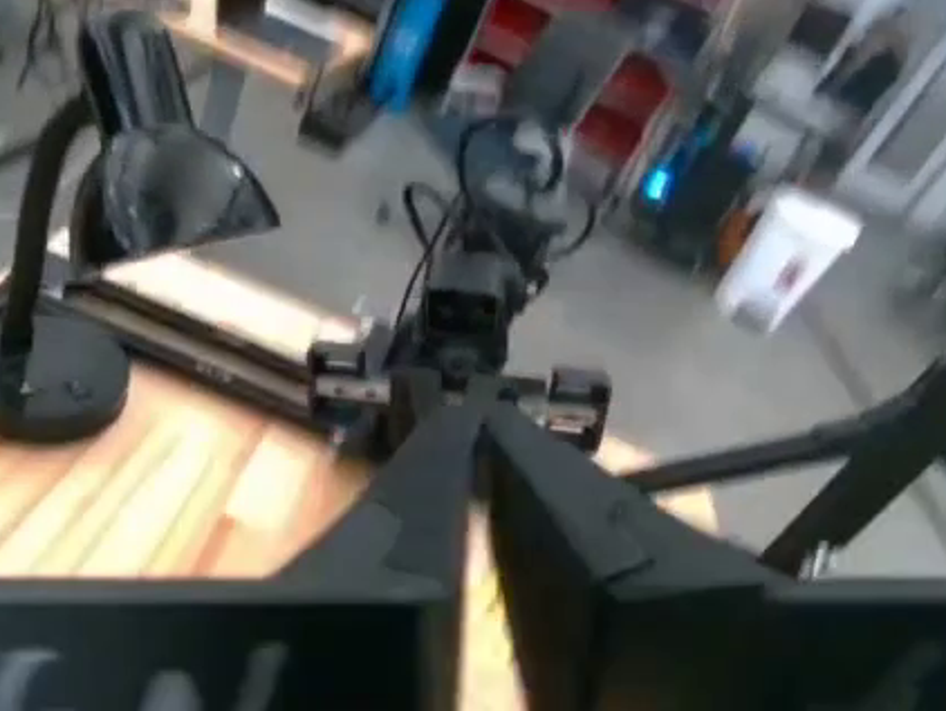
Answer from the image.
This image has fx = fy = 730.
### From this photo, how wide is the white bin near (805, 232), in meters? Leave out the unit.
0.39

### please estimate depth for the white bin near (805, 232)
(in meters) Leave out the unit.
3.48

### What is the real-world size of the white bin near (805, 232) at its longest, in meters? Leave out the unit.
0.70

